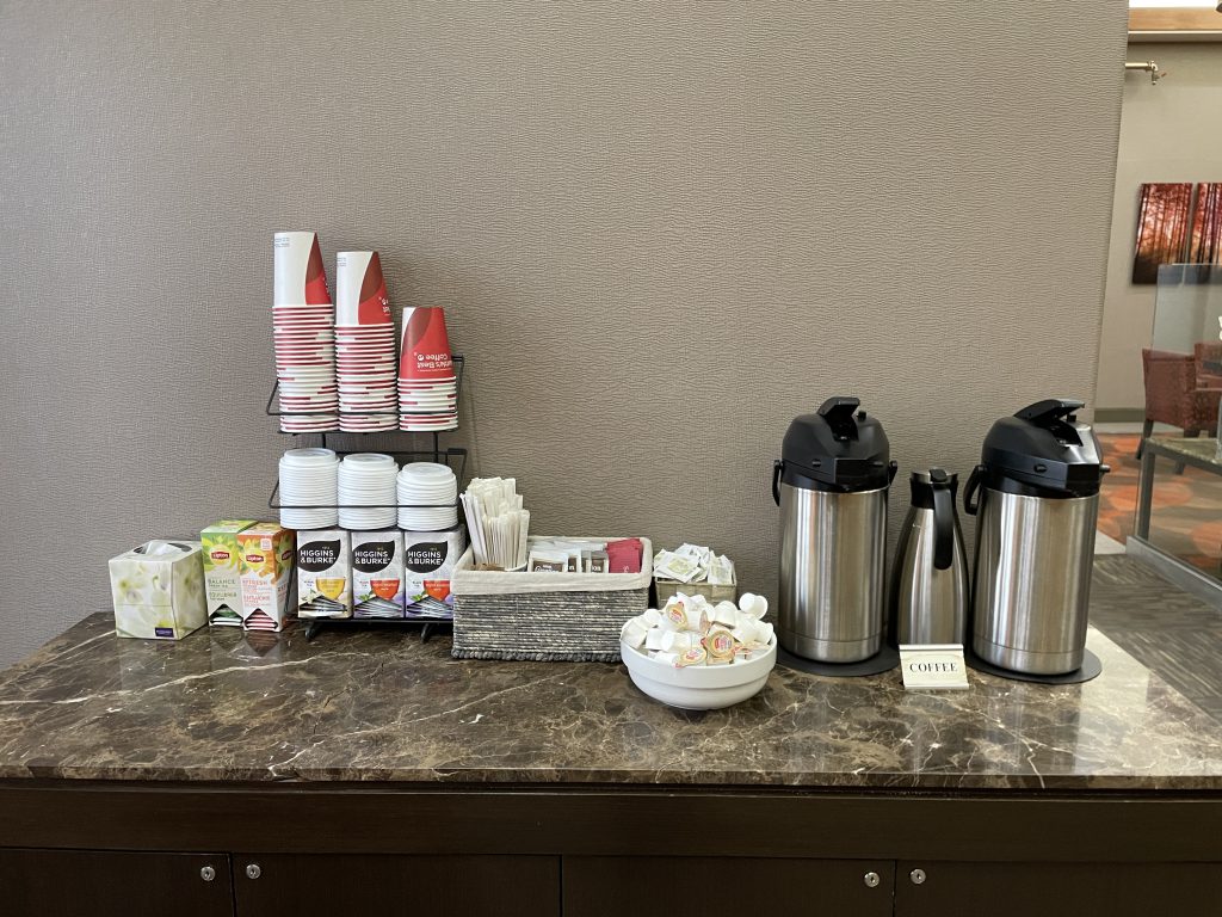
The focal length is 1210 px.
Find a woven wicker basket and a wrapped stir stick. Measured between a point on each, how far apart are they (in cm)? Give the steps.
Woven wicker basket: pixel (545, 611), depth ≈ 171.5 cm
Wrapped stir stick: pixel (497, 523), depth ≈ 175.7 cm
Difference across the image ≈ 14.3 cm
Depth difference = 175.7 − 171.5 = 4.2 cm
Straight-line distance = √(difference across the image² + depth difference²) = √(14.3² + 4.2²) = 14.9 cm
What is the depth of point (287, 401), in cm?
178.9
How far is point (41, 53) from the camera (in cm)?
184.2
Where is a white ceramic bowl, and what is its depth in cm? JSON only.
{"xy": [699, 679], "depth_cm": 153.2}
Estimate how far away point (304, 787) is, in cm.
146.0
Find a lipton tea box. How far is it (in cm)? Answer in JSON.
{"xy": [222, 571], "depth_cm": 182.7}
